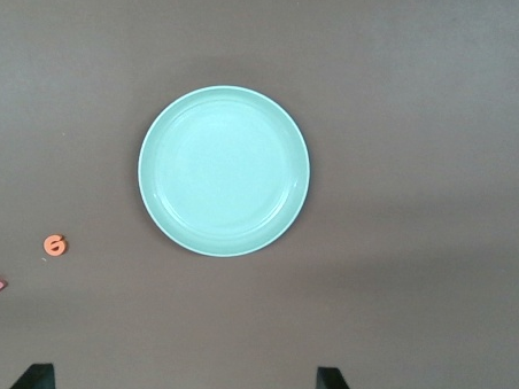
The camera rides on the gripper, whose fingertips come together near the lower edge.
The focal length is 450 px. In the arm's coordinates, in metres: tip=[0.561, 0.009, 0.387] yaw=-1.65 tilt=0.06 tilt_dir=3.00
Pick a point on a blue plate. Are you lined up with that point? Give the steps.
Blue plate: at (224, 166)
Where the gripper would land: (207, 209)
Error right in the image ≈ 0.020 m
Error up in the image ≈ 0.052 m
Image right, in the arm's axes = (cos(yaw), sin(yaw)) = (cos(-1.65), sin(-1.65)) = (-0.079, -0.997)
Image up, in the arm's axes = (-sin(yaw), cos(yaw)) = (0.997, -0.079)
Move = error right · image right + error up · image up = 0.020 · (-0.079, -0.997) + 0.052 · (0.997, -0.079) = (0.050, -0.024) m
New position = tip + move = (0.561, 0.009) + (0.050, -0.024) = (0.611, -0.015) m
Length of the move = √(0.050² + (-0.024)²) = 0.055 m
Lined up (within 0.02 m)? 0.055 ≥ 0.02, so no
